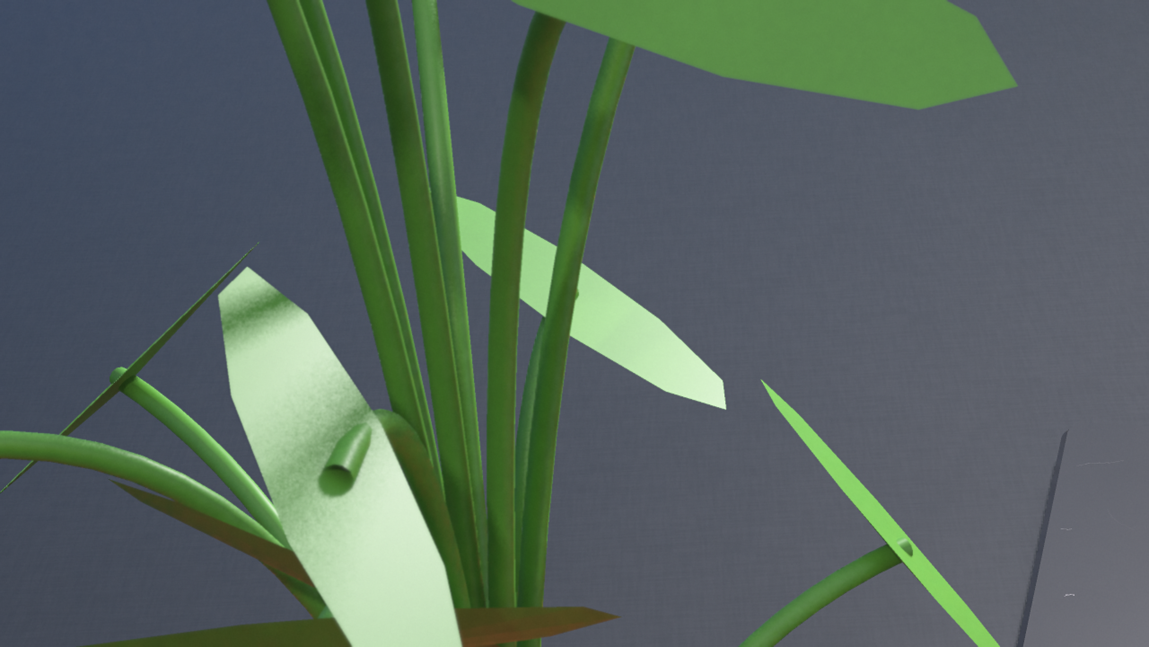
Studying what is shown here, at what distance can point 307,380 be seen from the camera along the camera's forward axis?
0.33m

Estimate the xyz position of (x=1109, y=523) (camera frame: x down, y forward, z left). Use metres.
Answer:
(0.062, 0.850, -0.165)

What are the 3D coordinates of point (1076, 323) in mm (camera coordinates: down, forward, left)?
(0, 1015, -185)

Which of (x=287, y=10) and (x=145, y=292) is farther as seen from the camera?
(x=145, y=292)

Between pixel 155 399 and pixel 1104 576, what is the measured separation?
40.7 centimetres

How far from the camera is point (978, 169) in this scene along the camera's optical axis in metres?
1.16

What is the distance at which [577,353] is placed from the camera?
1019 millimetres

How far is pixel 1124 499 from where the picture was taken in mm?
864

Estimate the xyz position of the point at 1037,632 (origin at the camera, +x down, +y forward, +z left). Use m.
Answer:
(0.089, 0.794, -0.133)

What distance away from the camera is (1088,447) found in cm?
89.7

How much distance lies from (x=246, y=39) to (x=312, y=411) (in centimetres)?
108.8

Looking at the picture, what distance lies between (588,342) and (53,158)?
84.5cm

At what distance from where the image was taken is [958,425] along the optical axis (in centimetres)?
94.5

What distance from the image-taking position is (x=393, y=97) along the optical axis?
0.35m

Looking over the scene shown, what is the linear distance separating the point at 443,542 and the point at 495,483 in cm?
1.5

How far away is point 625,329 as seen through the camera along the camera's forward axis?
0.45 metres

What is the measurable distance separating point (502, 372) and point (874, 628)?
46.5 cm

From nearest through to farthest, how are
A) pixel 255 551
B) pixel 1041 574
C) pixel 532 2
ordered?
pixel 532 2, pixel 255 551, pixel 1041 574

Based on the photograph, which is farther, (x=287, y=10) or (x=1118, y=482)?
(x=1118, y=482)

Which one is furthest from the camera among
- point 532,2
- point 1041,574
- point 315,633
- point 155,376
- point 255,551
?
point 155,376

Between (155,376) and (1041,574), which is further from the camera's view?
(155,376)

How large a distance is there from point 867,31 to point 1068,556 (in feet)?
1.90

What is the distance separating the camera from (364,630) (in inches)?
11.57
